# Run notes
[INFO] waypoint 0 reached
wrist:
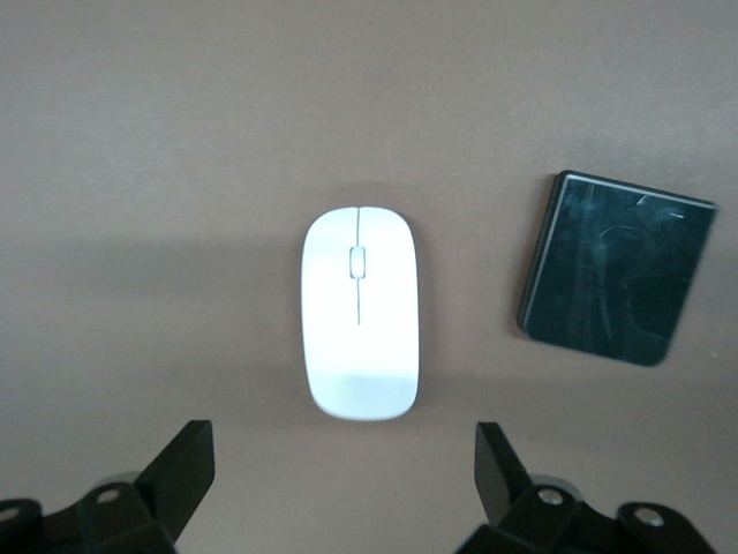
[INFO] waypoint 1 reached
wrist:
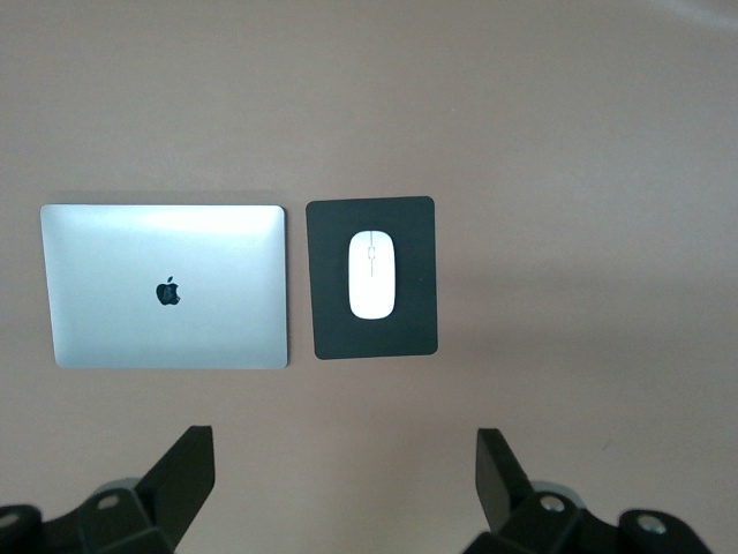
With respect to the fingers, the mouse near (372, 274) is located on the right.
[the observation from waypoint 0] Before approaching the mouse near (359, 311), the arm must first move 0 cm to the right and 4 cm up.
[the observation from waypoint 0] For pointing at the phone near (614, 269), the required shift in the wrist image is up.
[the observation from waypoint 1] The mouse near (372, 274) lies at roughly 56 cm from the camera.
